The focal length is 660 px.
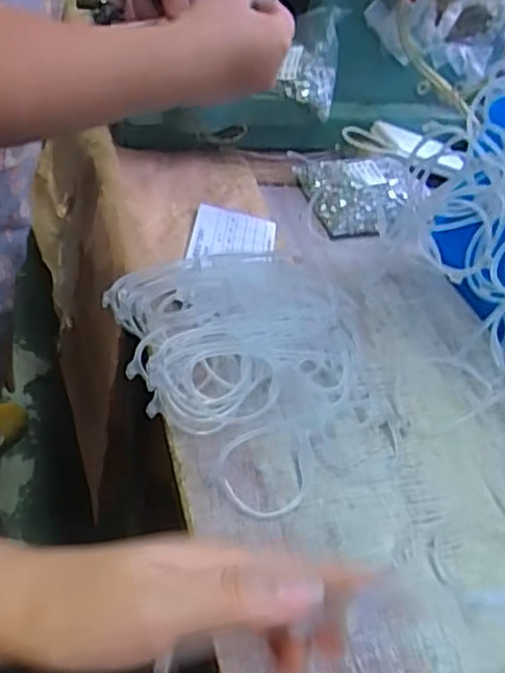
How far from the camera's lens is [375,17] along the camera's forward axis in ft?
2.292

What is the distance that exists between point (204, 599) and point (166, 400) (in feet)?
0.771

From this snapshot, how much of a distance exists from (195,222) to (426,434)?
274 millimetres

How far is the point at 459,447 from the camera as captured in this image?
463 mm

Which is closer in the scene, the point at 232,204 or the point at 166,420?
the point at 166,420

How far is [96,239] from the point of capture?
2.112 feet

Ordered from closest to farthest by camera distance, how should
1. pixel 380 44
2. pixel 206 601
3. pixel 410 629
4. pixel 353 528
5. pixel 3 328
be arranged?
1. pixel 206 601
2. pixel 410 629
3. pixel 353 528
4. pixel 3 328
5. pixel 380 44

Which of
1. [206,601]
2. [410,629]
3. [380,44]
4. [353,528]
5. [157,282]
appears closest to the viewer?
[206,601]

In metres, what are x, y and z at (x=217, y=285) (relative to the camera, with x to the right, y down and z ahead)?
(-0.027, -0.036, 0.485)

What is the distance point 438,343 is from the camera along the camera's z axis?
0.556 m

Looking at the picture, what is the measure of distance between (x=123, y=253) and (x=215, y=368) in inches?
7.08

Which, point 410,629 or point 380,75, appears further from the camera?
point 380,75

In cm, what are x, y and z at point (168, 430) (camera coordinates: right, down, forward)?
(-5.6, 6.2, 42.4)

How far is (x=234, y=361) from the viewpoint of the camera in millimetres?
453

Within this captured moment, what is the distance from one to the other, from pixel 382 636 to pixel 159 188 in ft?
1.451

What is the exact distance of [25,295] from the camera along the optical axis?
141.9cm

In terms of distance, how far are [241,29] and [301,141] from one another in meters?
0.284

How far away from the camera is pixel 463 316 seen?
57.5cm

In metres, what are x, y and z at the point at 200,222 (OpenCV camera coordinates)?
(-0.049, -0.102, 0.600)

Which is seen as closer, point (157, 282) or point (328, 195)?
point (157, 282)

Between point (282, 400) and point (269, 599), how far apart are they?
22.7cm

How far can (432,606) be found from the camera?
372mm

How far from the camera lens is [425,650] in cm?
35.1
